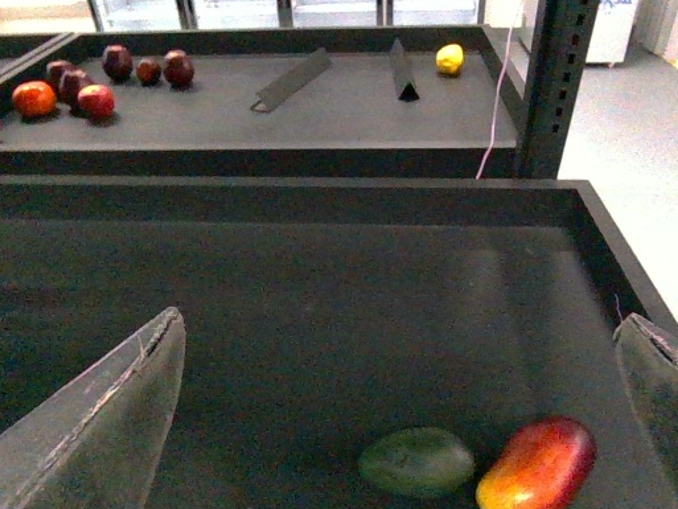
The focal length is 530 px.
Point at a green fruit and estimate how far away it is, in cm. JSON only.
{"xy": [416, 462], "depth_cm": 44.1}
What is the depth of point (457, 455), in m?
0.445
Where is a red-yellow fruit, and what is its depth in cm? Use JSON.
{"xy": [538, 468], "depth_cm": 42.8}
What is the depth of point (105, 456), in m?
0.073
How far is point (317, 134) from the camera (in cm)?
107.5
